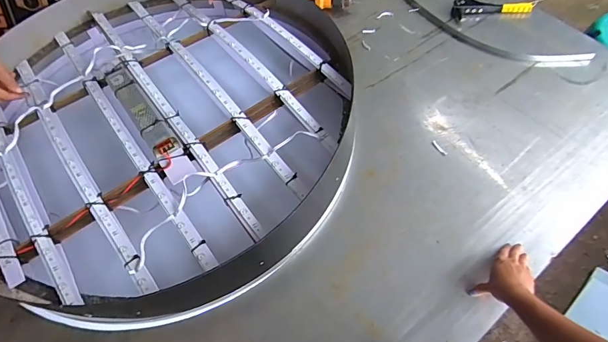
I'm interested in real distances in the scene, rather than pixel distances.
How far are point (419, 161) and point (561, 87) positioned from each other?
472 mm

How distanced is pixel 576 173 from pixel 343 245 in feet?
1.830

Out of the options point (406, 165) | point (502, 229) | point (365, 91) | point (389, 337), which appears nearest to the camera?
point (389, 337)

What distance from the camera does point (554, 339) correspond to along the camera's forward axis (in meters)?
0.473

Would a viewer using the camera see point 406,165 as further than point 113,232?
Yes

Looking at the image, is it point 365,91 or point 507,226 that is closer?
point 507,226

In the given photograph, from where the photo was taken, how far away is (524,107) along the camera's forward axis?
3.017 feet

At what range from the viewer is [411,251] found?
76.0cm

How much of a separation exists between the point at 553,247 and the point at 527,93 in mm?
428

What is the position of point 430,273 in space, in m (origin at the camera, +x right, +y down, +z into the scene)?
(0.252, 0.201, 0.733)

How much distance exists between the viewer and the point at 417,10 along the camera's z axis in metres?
1.166

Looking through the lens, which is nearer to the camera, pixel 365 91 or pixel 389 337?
pixel 389 337

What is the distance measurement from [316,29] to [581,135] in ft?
2.358

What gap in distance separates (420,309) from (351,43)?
759 mm

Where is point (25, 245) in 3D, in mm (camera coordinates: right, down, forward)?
(-513, 136, 765)

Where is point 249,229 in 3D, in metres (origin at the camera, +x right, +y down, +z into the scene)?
(-0.099, 0.107, 0.721)

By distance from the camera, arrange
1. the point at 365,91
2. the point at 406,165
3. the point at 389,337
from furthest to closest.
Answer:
the point at 365,91 > the point at 406,165 > the point at 389,337

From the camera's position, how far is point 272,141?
0.922 meters

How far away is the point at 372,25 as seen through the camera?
115.3 cm

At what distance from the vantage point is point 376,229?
77.8 cm

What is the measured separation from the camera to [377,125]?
92.5cm

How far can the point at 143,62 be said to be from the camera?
1.017 metres

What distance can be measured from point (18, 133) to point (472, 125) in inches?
40.88
